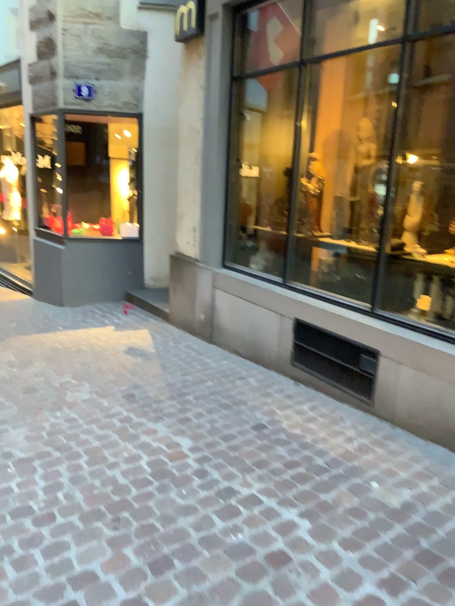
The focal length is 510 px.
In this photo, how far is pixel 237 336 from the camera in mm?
4066

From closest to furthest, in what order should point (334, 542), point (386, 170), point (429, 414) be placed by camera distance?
point (334, 542) < point (429, 414) < point (386, 170)

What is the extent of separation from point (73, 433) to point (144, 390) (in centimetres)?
69

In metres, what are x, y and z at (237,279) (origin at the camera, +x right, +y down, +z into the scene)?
(0.08, -0.14, 4.03)

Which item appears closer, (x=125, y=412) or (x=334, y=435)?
(x=334, y=435)

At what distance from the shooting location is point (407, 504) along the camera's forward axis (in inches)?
81.3

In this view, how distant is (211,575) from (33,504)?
0.86 metres

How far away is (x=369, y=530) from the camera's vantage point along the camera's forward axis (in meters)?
1.91

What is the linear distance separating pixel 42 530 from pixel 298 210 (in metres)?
2.93

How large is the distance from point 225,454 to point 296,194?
2.33 m

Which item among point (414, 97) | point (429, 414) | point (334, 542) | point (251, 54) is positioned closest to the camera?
point (334, 542)

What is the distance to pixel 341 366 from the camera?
3.11 meters

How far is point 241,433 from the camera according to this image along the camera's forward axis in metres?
2.72

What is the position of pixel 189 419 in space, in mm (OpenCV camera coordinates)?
(-213, 708, 2916)

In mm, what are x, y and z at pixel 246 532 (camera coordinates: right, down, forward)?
(75, 889, 1901)

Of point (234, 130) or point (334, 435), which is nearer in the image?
point (334, 435)

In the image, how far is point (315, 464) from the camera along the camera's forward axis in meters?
2.39

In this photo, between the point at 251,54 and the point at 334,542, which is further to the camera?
the point at 251,54

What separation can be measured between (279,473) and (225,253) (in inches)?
92.2

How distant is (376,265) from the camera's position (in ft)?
9.70

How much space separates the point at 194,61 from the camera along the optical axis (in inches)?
173

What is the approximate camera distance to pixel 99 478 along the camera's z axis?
229 cm

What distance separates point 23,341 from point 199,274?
1.71 m
